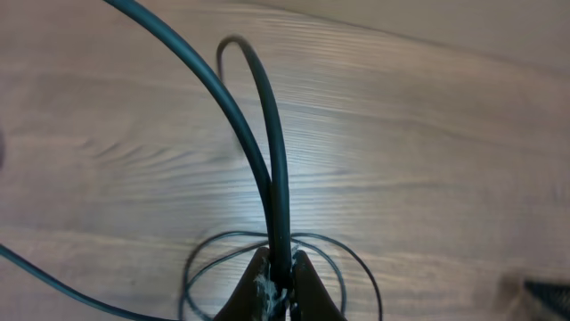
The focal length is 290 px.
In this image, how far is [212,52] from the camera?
0.438 metres

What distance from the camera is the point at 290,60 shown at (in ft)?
1.522

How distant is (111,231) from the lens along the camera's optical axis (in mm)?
371

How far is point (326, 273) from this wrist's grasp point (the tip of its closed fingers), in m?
0.354

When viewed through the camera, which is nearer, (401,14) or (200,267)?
(200,267)

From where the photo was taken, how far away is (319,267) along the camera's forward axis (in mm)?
418

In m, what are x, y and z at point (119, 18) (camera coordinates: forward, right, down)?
(0.418, -0.242, -0.209)

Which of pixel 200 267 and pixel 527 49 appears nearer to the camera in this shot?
pixel 200 267

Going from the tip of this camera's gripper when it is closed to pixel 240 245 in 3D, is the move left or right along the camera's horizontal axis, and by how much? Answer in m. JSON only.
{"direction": "left", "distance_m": 0.062}

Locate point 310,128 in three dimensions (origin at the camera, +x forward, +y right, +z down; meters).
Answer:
(0.451, 0.038, -0.051)

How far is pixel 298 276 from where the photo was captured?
72 millimetres

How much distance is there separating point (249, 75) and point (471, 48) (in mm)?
432

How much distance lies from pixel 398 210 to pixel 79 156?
0.466m

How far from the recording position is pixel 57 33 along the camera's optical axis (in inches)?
15.61

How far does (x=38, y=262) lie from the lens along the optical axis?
1.145 feet

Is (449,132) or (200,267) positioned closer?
(200,267)

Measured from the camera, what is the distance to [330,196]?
440mm

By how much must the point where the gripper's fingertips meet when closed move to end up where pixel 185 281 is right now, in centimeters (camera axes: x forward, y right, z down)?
(28.4, -13.1, 12.4)

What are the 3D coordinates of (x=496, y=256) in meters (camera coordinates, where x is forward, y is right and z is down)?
(0.484, 0.356, 0.160)

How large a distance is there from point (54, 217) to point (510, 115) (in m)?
0.754

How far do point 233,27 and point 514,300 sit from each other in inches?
25.21

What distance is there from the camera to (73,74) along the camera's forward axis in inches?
15.44

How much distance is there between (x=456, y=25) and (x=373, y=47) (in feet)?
0.630

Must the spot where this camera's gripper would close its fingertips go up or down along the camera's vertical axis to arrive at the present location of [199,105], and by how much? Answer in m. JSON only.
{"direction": "up", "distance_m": 0.115}

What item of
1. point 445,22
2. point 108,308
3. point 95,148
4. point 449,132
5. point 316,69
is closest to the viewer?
point 108,308

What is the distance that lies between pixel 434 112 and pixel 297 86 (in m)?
0.249

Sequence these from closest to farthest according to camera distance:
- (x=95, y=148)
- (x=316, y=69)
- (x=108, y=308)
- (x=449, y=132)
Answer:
(x=108, y=308)
(x=95, y=148)
(x=316, y=69)
(x=449, y=132)
